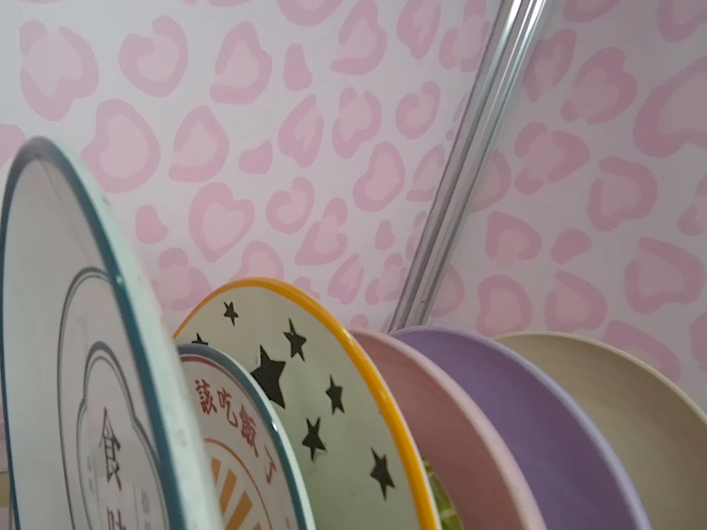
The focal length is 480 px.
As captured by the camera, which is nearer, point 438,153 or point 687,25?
point 687,25

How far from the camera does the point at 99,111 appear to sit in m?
0.385

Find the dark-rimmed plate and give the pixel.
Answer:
(90,422)

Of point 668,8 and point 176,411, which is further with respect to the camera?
point 668,8

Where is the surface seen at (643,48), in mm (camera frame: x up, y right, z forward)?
(178, 249, 557)

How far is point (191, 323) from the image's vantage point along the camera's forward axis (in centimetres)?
23.1

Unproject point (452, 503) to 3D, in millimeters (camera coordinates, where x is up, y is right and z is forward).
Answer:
(-83, 35, 186)

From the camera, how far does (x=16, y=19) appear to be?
1.078 feet

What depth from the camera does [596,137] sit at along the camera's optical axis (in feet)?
1.904

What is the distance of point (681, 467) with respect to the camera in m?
0.270

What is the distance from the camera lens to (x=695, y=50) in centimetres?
52.9

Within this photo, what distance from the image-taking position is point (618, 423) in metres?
0.300

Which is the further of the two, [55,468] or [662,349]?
[662,349]

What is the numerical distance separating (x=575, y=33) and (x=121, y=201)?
48.2 centimetres

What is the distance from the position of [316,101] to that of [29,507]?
0.434 meters

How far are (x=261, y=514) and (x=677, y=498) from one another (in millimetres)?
215

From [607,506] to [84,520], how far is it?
193 millimetres

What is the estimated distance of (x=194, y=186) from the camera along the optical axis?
46.1 cm
